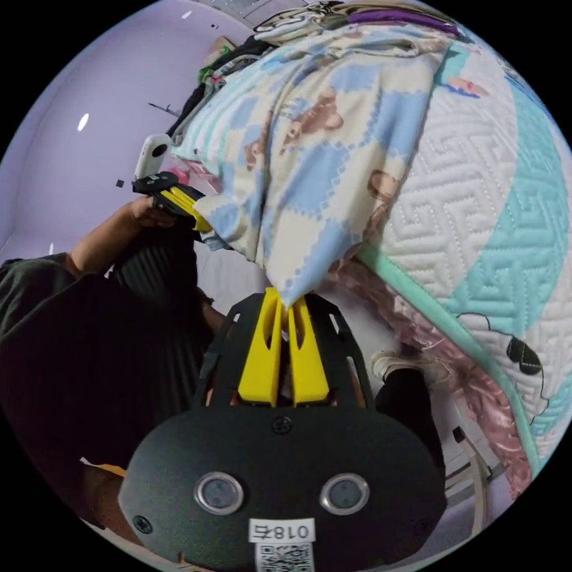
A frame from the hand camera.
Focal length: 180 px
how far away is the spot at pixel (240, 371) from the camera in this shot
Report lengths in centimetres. 6.5
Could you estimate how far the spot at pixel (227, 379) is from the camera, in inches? 2.4
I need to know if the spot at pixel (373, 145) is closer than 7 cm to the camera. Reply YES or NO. NO
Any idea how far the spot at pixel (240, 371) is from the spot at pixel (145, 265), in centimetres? 36.4
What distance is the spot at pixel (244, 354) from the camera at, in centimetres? 7.2
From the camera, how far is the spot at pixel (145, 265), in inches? 11.6
